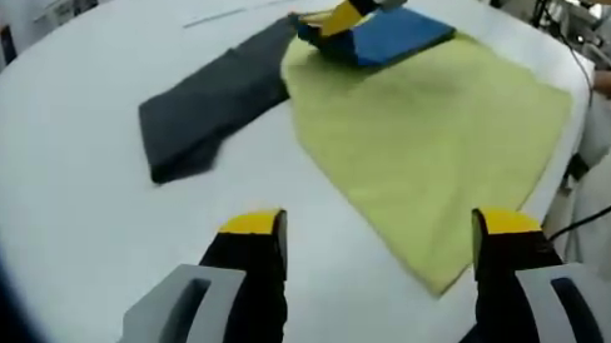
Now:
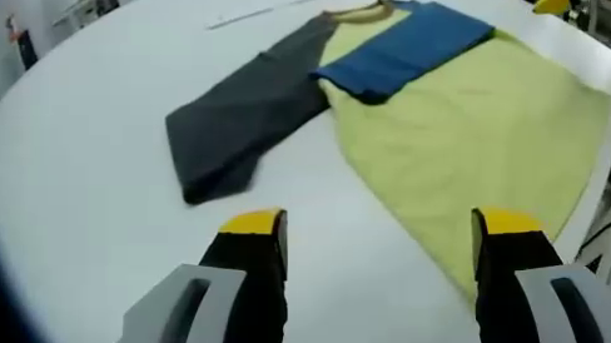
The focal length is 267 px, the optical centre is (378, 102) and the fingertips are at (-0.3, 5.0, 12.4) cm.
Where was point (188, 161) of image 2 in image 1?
[157, 144]
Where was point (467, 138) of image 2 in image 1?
[422, 130]
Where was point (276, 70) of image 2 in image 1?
[242, 65]
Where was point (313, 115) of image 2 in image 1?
[273, 105]
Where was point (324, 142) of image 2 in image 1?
[283, 129]
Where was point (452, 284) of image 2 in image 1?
[412, 275]
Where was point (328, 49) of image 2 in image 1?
[292, 47]
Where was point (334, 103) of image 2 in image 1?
[294, 94]
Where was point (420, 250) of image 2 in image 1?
[375, 237]
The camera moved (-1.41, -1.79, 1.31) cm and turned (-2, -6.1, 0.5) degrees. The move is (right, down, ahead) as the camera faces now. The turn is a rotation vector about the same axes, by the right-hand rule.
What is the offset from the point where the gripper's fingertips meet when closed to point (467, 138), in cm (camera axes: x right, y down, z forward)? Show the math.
Match in image 1: (422, 130)
Lens distortion: too large to triangulate
Estimated depth ≈ 24.3 cm
Right of the camera ≈ 8.5 cm
Down from the camera ≈ 3.4 cm
Offset = (right, down, depth) − fingertips = (8.5, 3.4, 24.3) − (-0.3, 5.0, 12.4) = (8.8, -1.6, 11.9) cm
Between the fingers? no
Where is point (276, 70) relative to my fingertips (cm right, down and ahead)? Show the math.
Match in image 1: (242, 65)
Lens distortion: too large to triangulate
Estimated depth ≈ 30.3 cm
Right of the camera ≈ -12.4 cm
Down from the camera ≈ -3.9 cm
Offset = (right, down, depth) − fingertips = (-12.4, -3.9, 30.3) − (-0.3, 5.0, 12.4) = (-12.1, -8.9, 17.9) cm
Between the fingers? no
